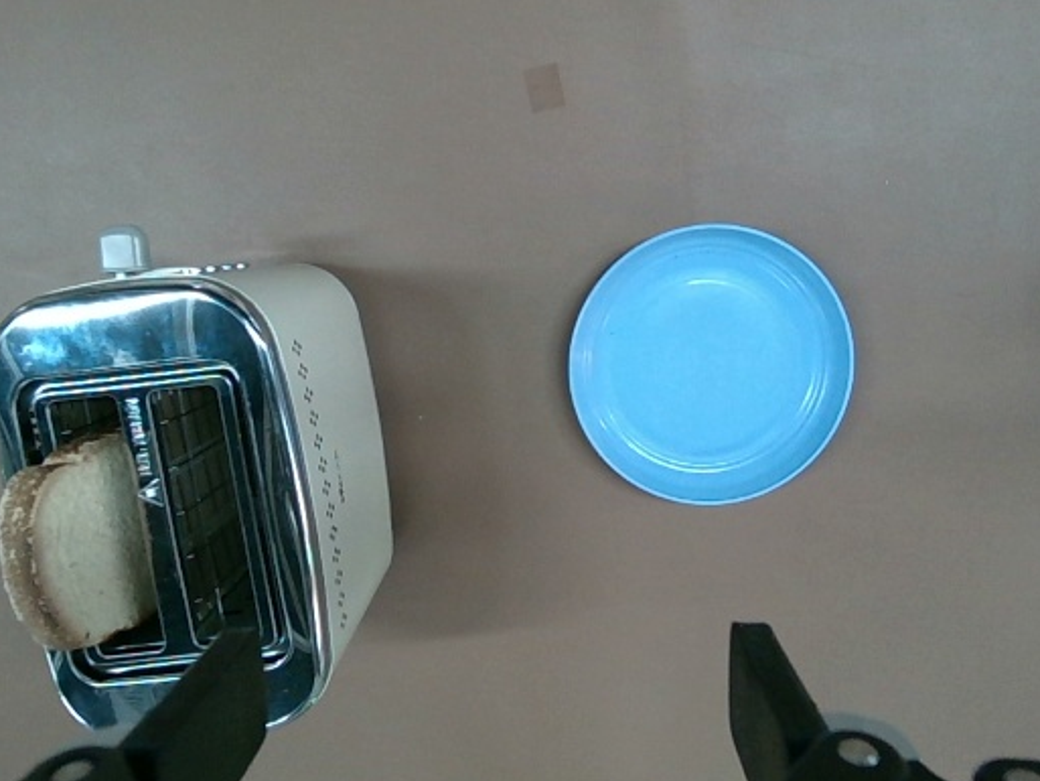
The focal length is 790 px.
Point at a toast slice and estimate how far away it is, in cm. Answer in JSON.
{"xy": [69, 522], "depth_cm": 37.6}
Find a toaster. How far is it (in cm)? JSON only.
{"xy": [228, 370], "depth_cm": 38.8}
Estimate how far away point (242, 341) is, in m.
0.39
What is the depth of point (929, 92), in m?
0.54
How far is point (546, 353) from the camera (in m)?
0.57
